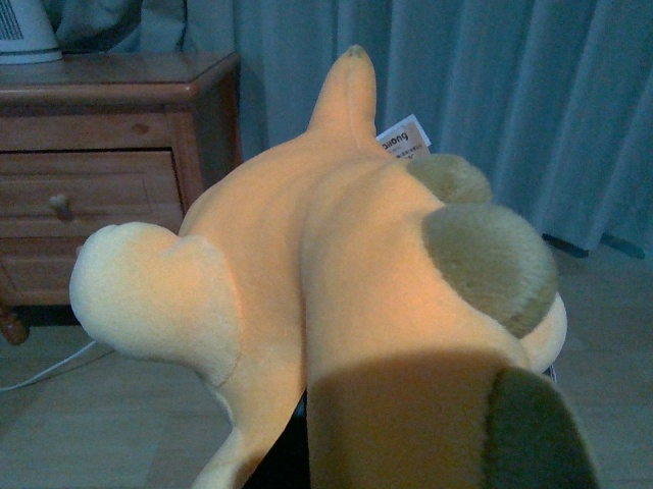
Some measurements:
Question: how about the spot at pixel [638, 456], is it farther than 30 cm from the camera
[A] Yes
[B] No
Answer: A

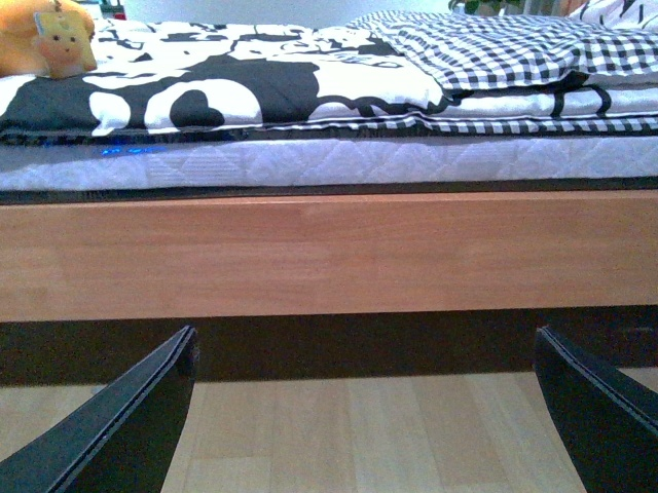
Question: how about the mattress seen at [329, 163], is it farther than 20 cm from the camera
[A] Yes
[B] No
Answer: A

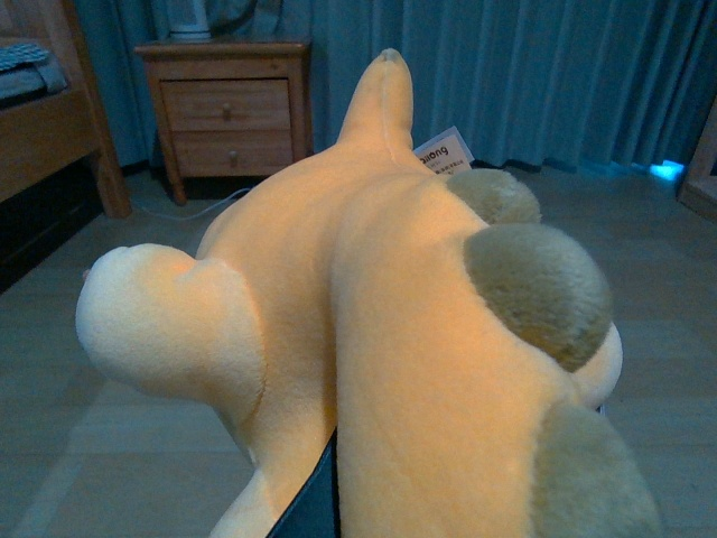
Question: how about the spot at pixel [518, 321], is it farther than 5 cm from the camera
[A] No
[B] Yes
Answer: B

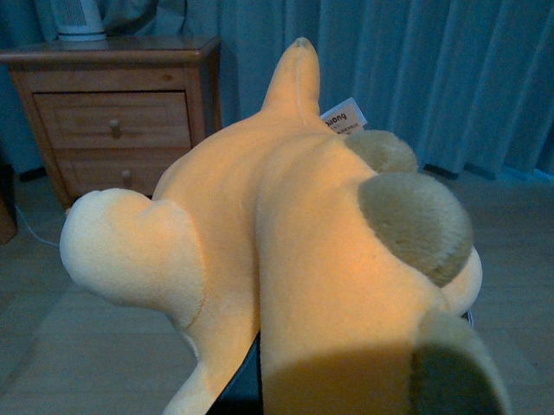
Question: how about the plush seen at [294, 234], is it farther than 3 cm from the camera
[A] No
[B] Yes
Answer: B

